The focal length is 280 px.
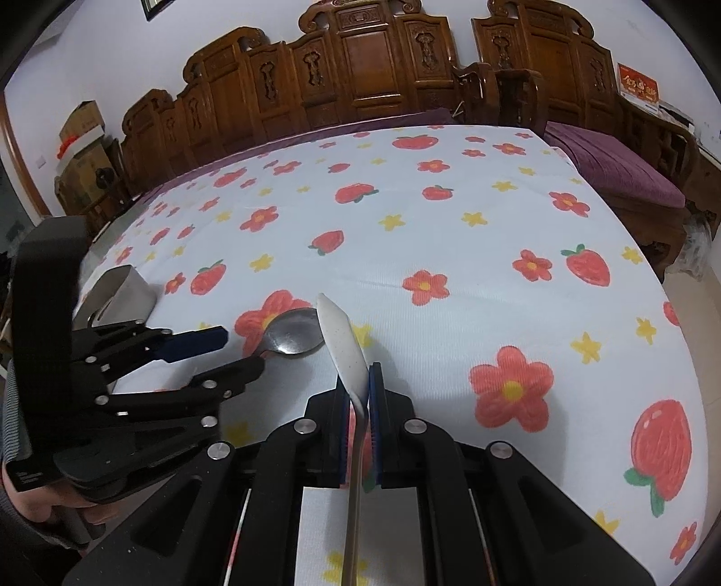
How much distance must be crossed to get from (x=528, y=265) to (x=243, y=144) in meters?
1.399

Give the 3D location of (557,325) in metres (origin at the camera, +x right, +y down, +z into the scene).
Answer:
(0.139, 0.015, 0.159)

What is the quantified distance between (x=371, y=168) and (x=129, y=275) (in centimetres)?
34.7

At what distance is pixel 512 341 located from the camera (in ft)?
0.529

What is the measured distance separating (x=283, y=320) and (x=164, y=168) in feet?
5.849

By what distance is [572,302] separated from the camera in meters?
0.165

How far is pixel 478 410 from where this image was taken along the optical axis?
0.140 m

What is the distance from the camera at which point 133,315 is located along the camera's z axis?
24.1 centimetres

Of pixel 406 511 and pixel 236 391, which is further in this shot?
pixel 236 391

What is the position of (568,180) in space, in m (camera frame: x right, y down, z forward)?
(0.284, -0.168, 0.270)

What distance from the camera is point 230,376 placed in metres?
0.146

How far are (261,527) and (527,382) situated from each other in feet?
0.519

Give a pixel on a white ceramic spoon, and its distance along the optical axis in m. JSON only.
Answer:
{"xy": [345, 347], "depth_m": 0.119}

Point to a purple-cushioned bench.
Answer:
(618,171)

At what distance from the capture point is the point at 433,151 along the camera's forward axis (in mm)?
370

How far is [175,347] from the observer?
0.157m

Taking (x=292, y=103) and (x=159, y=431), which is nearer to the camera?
(x=159, y=431)

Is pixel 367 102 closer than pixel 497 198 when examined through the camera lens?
No

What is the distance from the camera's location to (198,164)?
4.019ft
